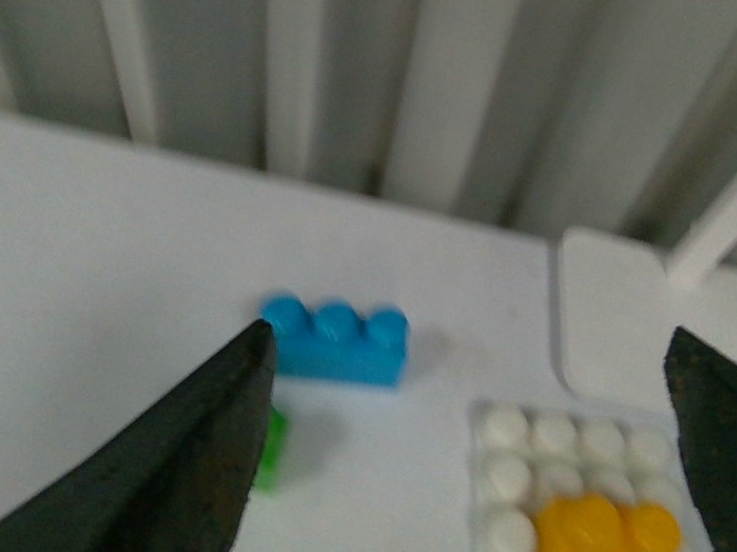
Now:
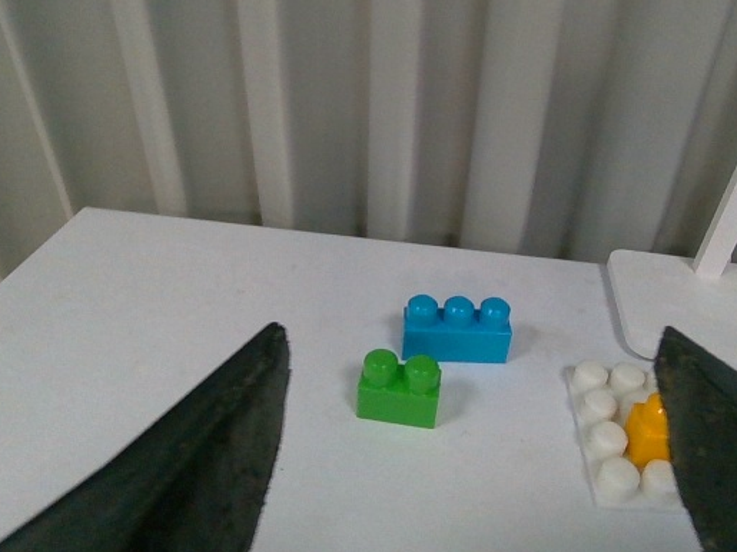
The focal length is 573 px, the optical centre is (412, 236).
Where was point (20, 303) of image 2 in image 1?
out of view
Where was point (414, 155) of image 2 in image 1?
[322, 67]
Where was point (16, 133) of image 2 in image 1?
out of view
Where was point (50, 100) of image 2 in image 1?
out of view
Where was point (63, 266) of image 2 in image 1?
out of view
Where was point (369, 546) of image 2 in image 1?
out of view
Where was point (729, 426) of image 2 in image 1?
on the gripper
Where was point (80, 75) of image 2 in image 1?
out of view
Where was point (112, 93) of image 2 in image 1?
out of view
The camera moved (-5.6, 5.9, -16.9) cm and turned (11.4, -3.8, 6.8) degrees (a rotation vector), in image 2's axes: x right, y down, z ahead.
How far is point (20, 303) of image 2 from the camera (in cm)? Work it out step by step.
In image 1: out of view, so can't triangulate
Estimated depth ≈ 55.3 cm
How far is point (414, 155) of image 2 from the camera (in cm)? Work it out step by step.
In image 1: (322, 67)
Lens distortion: small
With the camera's turn undone = (322, 67) rotated by (-11.4, 3.8, -6.8) degrees = (351, 195)
Parallax in x = 351 - 414 = -63 px
Pixels from centre = 351 - 412 = -61 px
Depth = (focal length * move right - pixels from centre * move ahead) / parallax = (573 * (-5.6) - (-61) * (-16.9)) / (-63) = (-3208.8 - 1030.9) / (-63) = -4239.7 / (-63) = 67.3 cm
